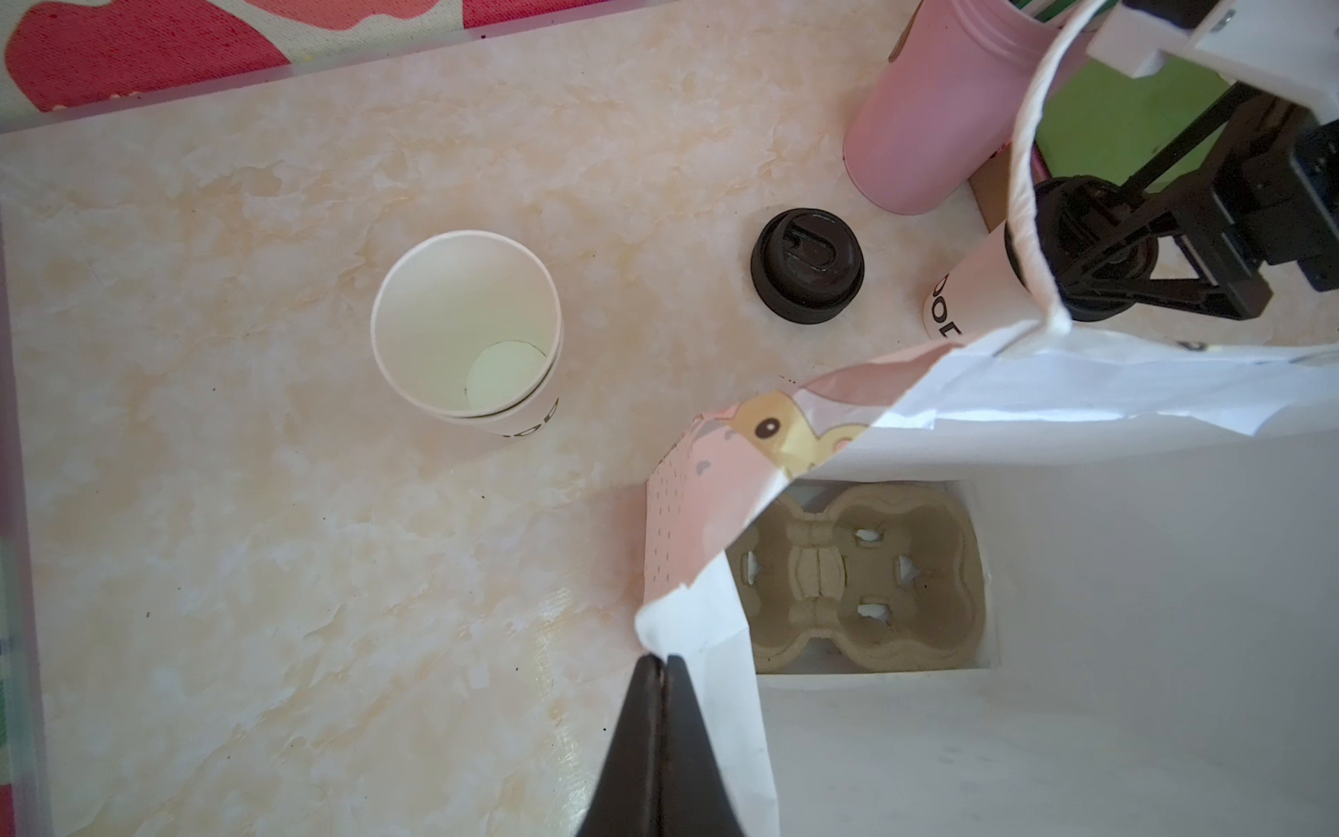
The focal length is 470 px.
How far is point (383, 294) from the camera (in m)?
0.22
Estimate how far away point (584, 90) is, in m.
0.41
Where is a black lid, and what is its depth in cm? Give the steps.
Pixel: (806, 251)
Opposite edges: (807, 208), (807, 323)
Size in pixels = 323 - 208 = 115 px
True size ≈ 8.5 cm
Distance from the camera = focal length · true size / size in pixels = 470 · 8.5 / 115 = 34.7 cm
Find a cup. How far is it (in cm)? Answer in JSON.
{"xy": [467, 312], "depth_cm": 28.3}
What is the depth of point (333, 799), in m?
0.28
